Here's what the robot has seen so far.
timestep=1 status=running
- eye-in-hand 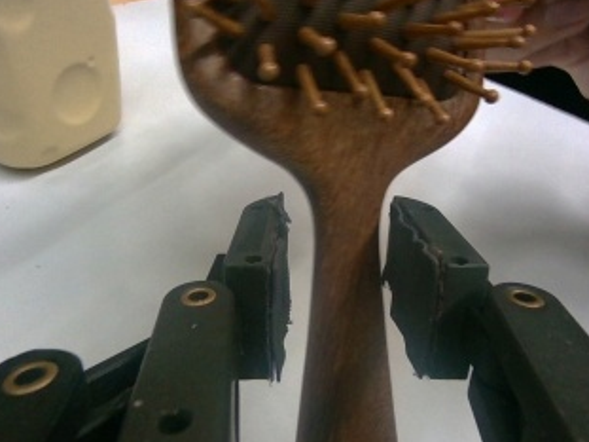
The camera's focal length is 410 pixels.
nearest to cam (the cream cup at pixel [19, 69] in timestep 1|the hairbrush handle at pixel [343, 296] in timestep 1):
The hairbrush handle
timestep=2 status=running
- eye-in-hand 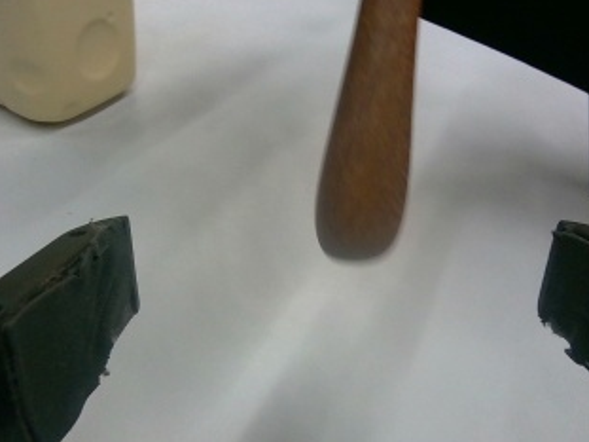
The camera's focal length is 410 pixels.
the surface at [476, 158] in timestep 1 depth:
34.5 cm
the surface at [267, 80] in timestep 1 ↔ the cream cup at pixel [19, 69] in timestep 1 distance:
16.1 cm
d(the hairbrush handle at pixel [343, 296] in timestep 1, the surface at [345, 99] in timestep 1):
4.5 cm
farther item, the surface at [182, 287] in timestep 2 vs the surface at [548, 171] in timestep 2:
The surface at [548, 171] in timestep 2
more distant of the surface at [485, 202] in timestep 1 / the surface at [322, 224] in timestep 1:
The surface at [485, 202] in timestep 1
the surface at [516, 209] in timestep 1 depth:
30.3 cm
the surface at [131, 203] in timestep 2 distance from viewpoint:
21.7 cm
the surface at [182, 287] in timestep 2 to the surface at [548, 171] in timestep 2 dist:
30.3 cm
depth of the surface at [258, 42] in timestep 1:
8.8 cm
